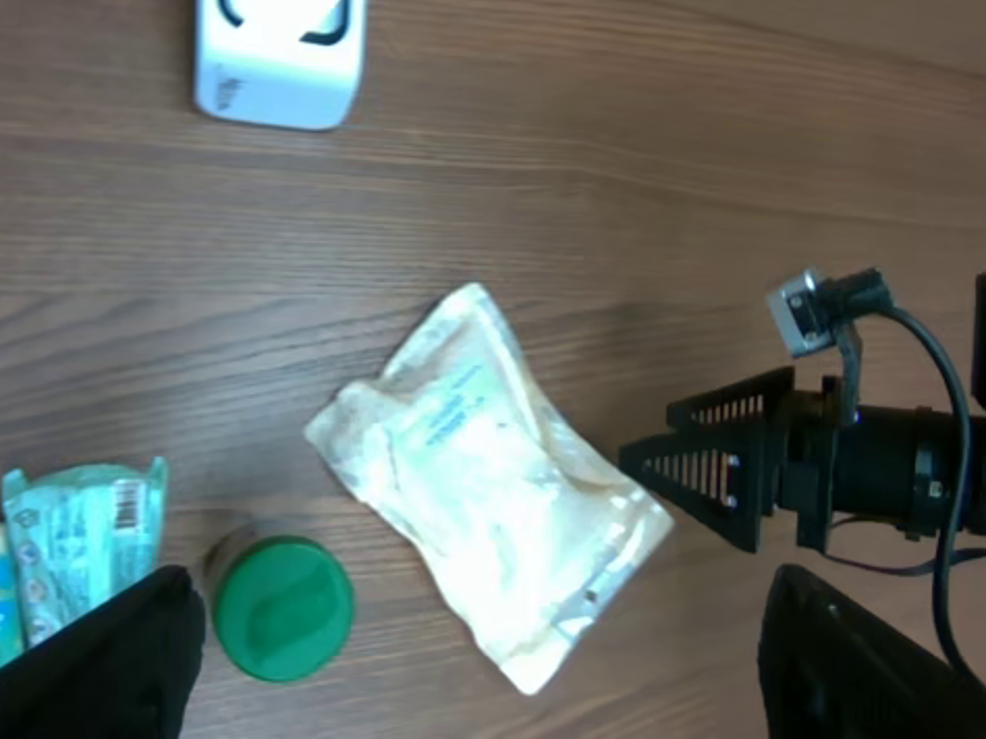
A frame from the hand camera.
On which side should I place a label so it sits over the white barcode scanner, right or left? Left.
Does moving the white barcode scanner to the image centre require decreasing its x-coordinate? No.
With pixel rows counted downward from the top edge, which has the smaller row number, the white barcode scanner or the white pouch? The white barcode scanner.
